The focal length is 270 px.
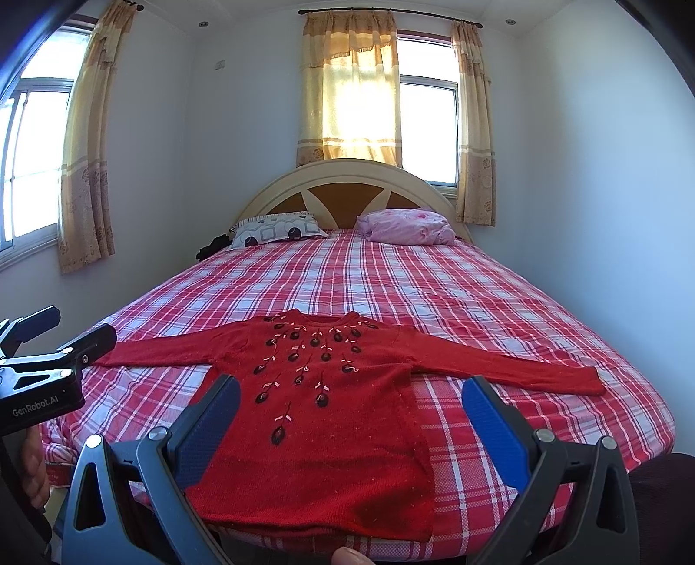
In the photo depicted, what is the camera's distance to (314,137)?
1.727m

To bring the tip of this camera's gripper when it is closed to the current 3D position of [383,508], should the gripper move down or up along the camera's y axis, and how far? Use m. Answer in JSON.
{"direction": "down", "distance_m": 0.182}

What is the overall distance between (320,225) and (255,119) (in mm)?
1082

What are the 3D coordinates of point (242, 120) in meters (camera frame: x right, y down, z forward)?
(-0.888, -1.473, 1.711)

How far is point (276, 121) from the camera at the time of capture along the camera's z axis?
1724 mm

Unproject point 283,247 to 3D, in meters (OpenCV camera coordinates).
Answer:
(-0.369, -0.284, 1.436)

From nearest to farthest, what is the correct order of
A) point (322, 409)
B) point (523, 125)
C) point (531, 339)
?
point (322, 409), point (531, 339), point (523, 125)

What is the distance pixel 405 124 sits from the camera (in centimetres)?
173.8

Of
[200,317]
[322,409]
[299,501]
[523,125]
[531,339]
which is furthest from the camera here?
[523,125]

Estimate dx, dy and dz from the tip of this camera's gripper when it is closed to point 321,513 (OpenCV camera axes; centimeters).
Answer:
(-3.0, 17.8, 7.2)

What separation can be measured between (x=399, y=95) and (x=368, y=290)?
1699mm

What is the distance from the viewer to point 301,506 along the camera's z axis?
22.1cm

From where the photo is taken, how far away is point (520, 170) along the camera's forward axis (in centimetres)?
169.0

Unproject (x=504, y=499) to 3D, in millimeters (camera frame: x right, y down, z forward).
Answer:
(184, 239, 209)

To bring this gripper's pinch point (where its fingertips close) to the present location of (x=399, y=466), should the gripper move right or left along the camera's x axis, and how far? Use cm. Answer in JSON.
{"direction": "right", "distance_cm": 5.7}

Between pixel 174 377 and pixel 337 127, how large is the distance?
1.947m

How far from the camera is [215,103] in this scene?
64.37 inches

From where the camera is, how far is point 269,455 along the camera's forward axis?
284mm

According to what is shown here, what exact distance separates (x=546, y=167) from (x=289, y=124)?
79.93 inches

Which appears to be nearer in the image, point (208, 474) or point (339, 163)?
point (208, 474)

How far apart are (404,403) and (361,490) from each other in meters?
0.153

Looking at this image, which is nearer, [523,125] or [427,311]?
[427,311]

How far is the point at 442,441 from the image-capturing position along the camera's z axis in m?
0.299

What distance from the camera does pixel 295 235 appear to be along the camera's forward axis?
1580 millimetres

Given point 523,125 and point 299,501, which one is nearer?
point 299,501

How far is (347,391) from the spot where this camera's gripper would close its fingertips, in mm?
283

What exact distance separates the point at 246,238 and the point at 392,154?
1.218m
